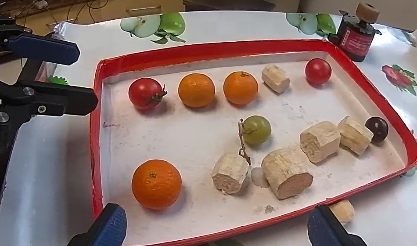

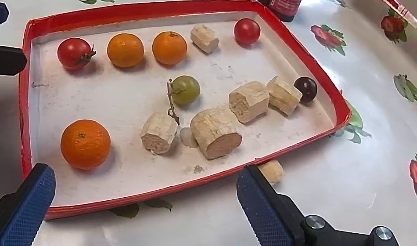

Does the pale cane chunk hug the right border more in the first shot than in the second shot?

Yes.

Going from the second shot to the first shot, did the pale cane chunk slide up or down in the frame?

Down.

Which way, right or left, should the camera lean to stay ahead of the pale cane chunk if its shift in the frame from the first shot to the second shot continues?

Left.

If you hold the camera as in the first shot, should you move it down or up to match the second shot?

Down.

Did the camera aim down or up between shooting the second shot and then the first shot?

Up.

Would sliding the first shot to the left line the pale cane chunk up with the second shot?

Yes.

